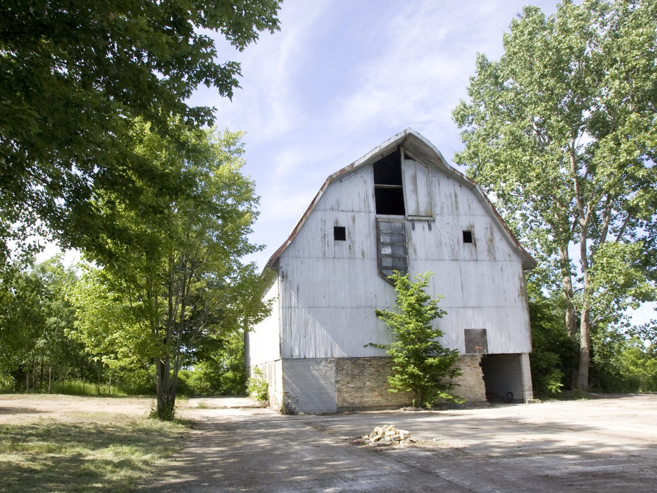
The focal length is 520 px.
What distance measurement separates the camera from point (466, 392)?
2027 cm

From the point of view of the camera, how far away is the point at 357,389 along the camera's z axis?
63.4ft

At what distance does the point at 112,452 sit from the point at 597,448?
27.0 feet

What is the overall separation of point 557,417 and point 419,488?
1047cm

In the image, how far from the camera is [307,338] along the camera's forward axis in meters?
19.0

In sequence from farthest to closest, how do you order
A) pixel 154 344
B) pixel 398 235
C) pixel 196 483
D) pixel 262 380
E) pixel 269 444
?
pixel 262 380
pixel 398 235
pixel 154 344
pixel 269 444
pixel 196 483

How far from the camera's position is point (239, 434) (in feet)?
42.7

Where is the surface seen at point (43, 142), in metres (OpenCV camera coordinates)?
(-3.25, -1.18, 5.92)

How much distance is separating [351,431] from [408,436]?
2.55m

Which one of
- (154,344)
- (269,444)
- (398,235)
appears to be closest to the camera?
(269,444)

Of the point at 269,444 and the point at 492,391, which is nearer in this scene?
the point at 269,444

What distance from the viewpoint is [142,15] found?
749cm

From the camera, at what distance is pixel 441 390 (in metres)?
19.2

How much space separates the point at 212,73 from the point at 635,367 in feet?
105

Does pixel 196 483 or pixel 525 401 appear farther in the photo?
pixel 525 401

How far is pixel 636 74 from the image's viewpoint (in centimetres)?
2476

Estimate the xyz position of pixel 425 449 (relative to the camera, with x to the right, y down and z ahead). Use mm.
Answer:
(1707, 3544, 9007)

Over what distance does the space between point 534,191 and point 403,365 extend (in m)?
12.8

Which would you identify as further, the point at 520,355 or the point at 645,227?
the point at 645,227

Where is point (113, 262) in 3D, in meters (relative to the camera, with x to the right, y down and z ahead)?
(-3.63, 0.27, 8.76)

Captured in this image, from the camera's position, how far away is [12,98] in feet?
18.2

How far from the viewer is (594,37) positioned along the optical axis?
2627cm

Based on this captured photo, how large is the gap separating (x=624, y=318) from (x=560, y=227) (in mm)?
5504
